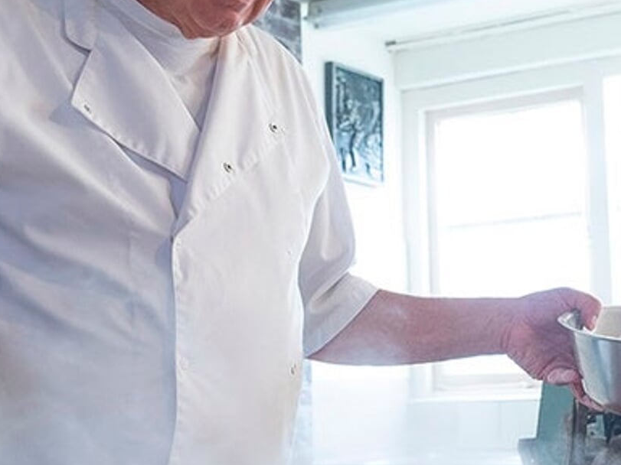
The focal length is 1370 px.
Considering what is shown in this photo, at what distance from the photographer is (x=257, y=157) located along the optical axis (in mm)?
1546

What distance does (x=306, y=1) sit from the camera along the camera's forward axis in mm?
5501

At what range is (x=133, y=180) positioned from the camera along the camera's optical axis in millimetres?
1440

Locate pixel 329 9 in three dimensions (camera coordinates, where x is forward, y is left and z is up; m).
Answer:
(5.43, -0.08, 0.88)

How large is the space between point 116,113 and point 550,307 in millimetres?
571

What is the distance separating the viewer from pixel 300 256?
63.3 inches

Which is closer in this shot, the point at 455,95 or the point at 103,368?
the point at 103,368

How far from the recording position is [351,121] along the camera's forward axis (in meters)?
5.76

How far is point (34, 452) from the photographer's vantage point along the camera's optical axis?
1.39 m

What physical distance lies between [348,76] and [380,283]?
0.89 metres

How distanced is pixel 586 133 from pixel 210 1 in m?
4.39

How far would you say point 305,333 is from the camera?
1.74 metres

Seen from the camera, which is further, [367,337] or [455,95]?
[455,95]

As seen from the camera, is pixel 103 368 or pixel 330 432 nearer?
pixel 103 368

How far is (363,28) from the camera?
5846 millimetres

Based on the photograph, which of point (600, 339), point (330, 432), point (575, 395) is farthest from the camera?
point (330, 432)

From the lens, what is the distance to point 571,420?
189cm

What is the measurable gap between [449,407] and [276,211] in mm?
4350

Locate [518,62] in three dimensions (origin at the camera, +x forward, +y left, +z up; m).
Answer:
(5.82, -0.89, 0.73)

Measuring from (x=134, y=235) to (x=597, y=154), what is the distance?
14.5 ft

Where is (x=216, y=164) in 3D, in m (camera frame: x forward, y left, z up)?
(1.49, 0.10, 0.07)

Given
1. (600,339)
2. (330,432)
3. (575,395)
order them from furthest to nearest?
(330,432)
(575,395)
(600,339)

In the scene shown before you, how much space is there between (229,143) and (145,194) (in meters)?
0.13
